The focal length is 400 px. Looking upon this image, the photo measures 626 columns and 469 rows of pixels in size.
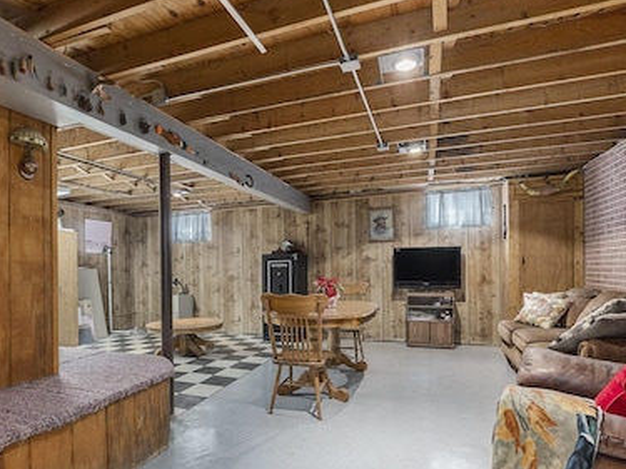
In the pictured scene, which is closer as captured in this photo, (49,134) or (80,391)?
(80,391)

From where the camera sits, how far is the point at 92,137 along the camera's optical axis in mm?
3371

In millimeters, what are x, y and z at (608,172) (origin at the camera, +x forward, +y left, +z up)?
(4563, -3058, 597)

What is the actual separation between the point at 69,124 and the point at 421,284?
198 inches

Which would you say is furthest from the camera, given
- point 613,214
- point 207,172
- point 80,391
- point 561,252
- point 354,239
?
point 354,239

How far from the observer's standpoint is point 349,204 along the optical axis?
6550 mm

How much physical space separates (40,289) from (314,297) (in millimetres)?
1756

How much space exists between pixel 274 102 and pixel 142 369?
202 cm

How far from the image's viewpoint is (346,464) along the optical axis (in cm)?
218

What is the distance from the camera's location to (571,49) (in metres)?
2.40

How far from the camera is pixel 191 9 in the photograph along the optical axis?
6.82 feet

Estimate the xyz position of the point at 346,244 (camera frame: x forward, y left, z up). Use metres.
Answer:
(6.51, -0.49, -0.21)

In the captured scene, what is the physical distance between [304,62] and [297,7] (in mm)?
462

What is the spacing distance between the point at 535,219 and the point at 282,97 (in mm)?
3925

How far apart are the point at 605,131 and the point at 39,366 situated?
4.84 meters

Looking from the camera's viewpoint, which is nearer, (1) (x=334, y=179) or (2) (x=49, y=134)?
(2) (x=49, y=134)

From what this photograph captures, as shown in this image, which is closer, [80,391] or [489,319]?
[80,391]

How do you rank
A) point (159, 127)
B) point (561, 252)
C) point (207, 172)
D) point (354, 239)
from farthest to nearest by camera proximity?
point (354, 239) → point (561, 252) → point (207, 172) → point (159, 127)

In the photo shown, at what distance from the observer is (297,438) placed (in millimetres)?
2519

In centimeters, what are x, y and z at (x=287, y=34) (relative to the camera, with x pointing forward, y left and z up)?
(241, 17, 112)

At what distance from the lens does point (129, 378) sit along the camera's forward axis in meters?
2.11

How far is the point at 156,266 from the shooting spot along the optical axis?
741cm

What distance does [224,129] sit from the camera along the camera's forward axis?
3.48m
